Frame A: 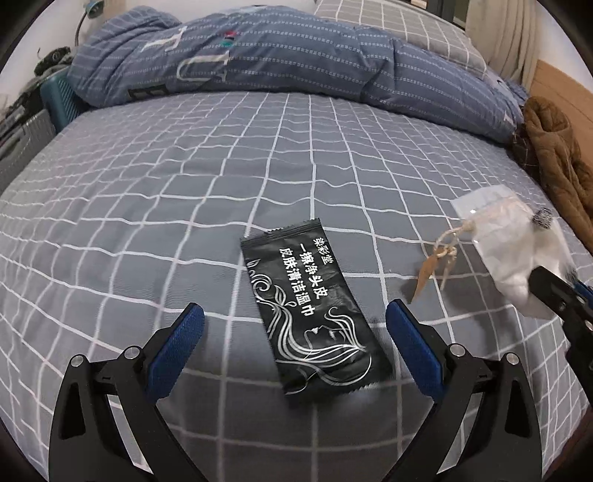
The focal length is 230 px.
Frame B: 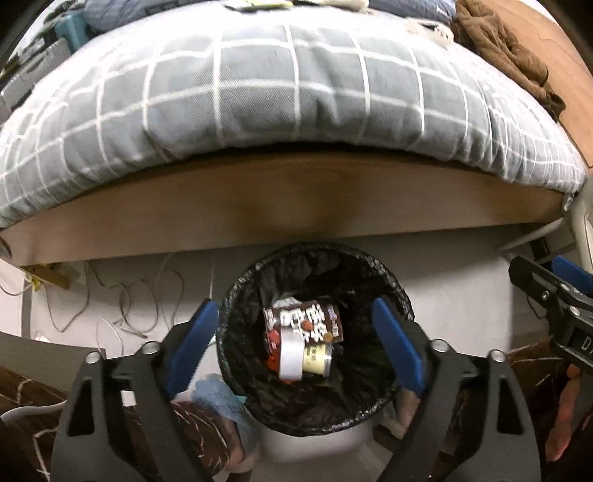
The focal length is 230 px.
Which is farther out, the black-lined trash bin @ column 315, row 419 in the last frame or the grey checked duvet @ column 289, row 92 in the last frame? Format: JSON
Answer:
{"estimate": "black-lined trash bin"}
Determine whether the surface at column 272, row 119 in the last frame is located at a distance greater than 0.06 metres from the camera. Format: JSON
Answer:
{"estimate": true}
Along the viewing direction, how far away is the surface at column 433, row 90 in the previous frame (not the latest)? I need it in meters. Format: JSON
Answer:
{"estimate_m": 0.397}
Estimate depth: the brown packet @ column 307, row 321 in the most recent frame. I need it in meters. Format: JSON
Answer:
{"estimate_m": 0.436}
